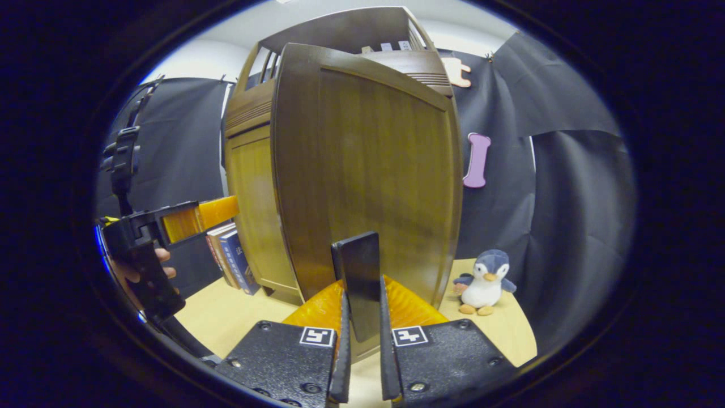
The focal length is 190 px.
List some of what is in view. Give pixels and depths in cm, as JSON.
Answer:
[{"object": "pale wood floor", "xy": [237, 318], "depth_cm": 37.9}, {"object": "toy penguin", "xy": [483, 281], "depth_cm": 36.2}]

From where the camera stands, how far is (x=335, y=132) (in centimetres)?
13.0

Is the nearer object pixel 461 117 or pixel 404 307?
pixel 404 307

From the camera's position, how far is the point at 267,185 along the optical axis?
35.3 cm

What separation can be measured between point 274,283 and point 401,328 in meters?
0.513

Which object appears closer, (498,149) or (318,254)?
(318,254)

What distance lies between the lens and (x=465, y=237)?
842 mm

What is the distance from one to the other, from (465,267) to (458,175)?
566 millimetres

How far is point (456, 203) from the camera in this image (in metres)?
0.284

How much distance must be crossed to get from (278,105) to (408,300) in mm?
172

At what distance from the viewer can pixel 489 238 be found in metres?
0.795

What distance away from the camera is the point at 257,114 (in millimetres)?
315

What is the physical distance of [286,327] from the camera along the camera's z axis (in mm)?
63

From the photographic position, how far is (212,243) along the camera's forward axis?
45.3 centimetres

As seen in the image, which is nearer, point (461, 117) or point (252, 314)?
point (252, 314)

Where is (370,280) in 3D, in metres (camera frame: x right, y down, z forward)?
(0.005, 0.062, 0.126)

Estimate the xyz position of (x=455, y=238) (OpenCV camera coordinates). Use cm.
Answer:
(17.1, 6.5, 30.5)

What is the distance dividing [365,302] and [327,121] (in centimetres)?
16.3
